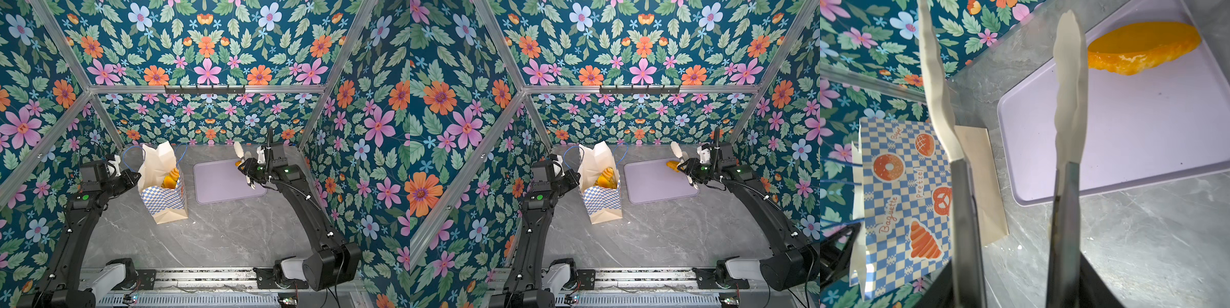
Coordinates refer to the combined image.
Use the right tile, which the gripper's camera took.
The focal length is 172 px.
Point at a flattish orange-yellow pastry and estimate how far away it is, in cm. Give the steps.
Position in the image: (1142, 48)
Endpoints: (1134, 23), (1150, 68)
Span in pixels = sqrt((1150 - 1134)^2 + (68 - 23)^2) = 48 px
Actual span: about 7.1 cm
Depth = focal length * actual span / span in pixels = 172 * 7.1 / 48 = 25.4 cm
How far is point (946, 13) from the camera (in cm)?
44.0
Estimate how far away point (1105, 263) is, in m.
0.29
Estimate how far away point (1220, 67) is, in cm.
22.2
